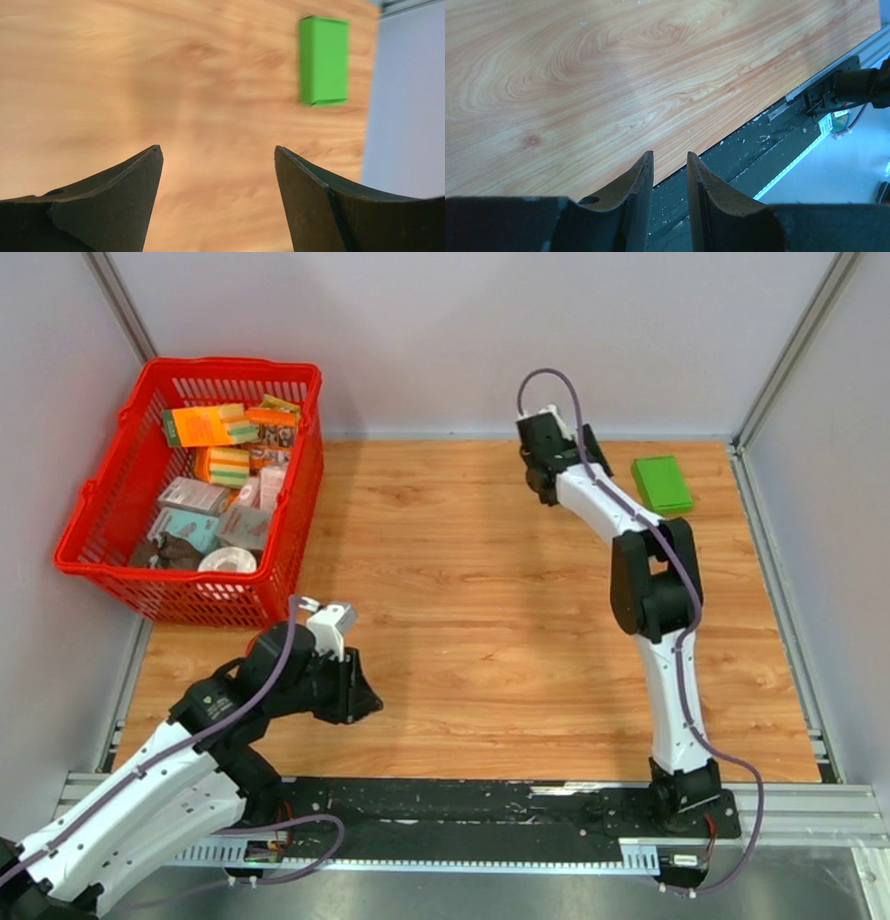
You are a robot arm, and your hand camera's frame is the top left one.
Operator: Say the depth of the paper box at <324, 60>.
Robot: 34.3 centimeters.
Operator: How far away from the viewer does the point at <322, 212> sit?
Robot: 8.1 centimeters.
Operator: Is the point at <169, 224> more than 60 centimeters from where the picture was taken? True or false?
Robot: False.
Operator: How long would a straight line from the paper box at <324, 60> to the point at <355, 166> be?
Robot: 24.0 centimeters.
